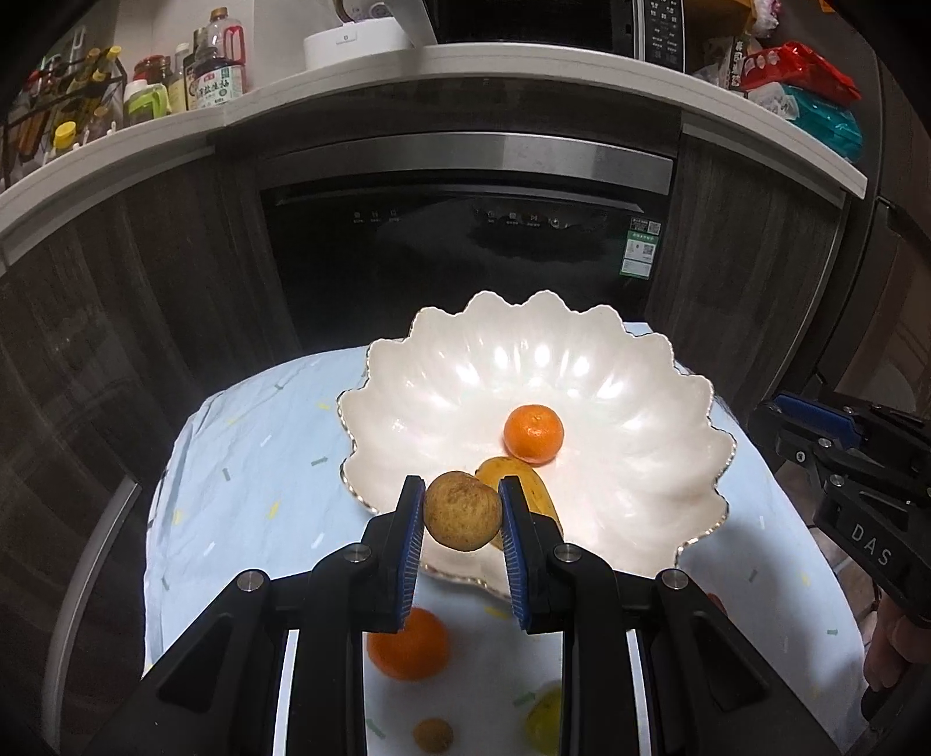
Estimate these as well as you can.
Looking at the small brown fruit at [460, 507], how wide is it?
about 2.5 cm
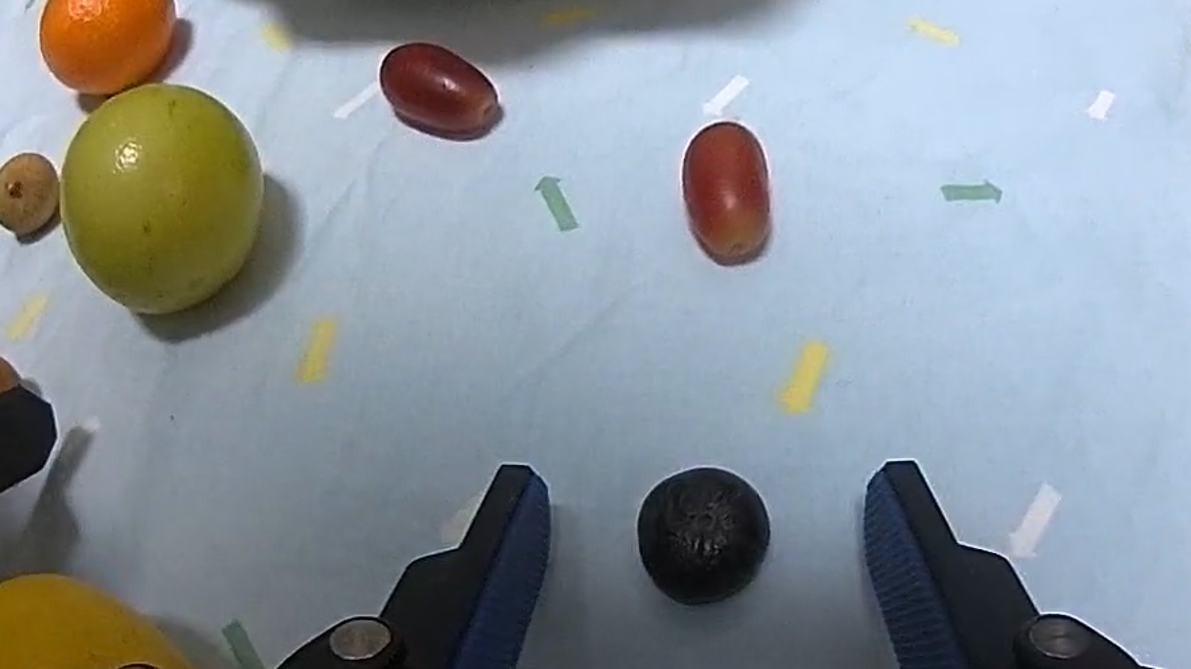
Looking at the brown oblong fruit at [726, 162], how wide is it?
about 1.7 cm
